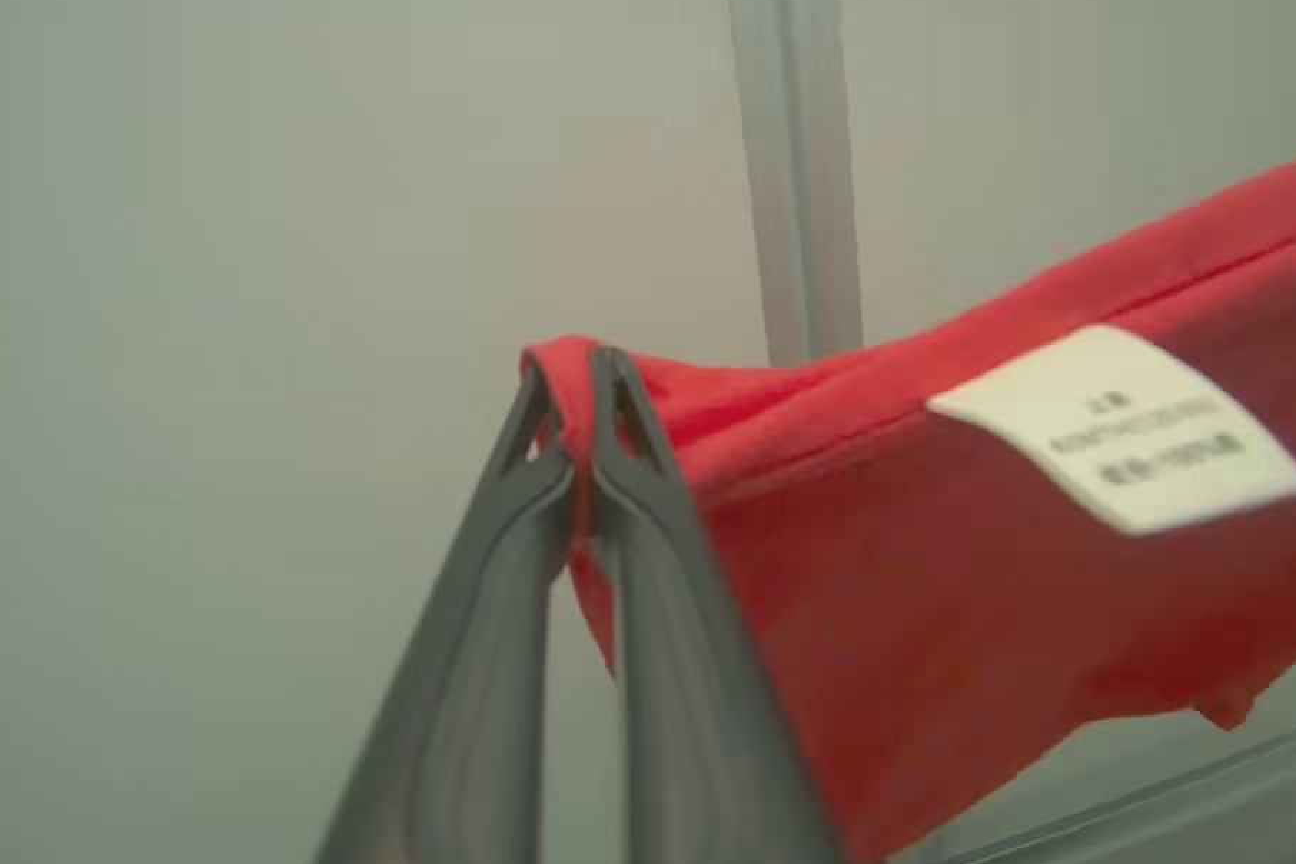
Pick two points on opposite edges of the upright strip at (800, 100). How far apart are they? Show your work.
Real span ~ 5.6 cm
Edge pixels: (741, 104), (846, 97)
Span in the image = sqrt((846 - 741)**2 + (104 - 97)**2) = 105 px
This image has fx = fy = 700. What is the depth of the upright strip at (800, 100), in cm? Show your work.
Depth = focal length * real span / span in the image = 700 * 5.6 / 105 = 37.3 cm
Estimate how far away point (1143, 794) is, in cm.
40.1
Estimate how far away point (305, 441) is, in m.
0.345
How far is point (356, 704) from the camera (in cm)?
38.8
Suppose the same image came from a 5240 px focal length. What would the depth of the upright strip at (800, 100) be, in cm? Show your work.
Depth = focal length * real span / span in the image = 5240 * 5.6 / 105 = 279.5 cm
